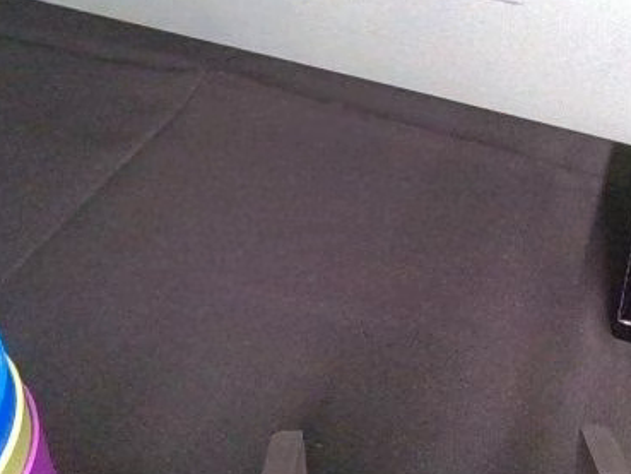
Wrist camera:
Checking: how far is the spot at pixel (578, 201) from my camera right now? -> 346 millimeters
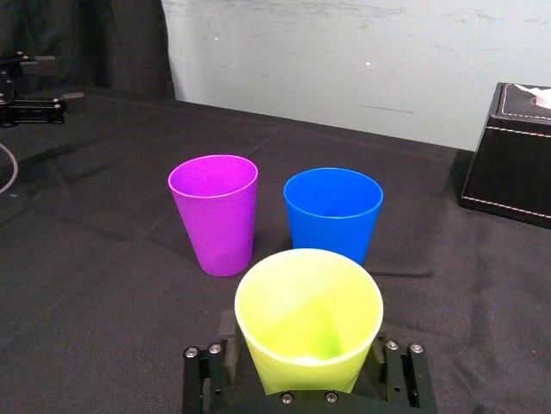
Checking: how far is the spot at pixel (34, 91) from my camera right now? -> 736 millimeters
